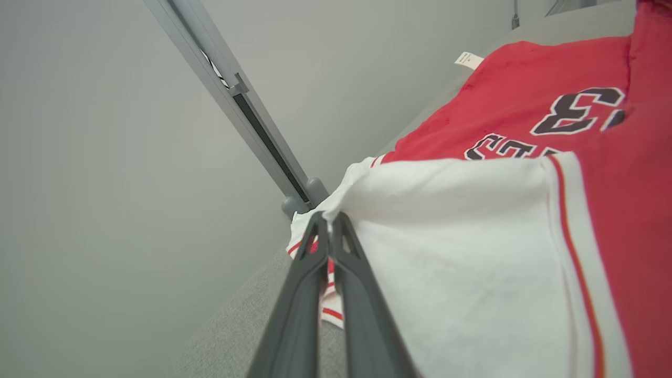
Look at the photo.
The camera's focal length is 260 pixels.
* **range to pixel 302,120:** 55.7 centimeters
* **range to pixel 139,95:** 38.8 centimeters
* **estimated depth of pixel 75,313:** 39.8 centimeters
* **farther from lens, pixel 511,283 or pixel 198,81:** pixel 198,81
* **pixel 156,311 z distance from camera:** 47.5 centimeters
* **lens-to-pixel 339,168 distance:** 65.2 centimeters
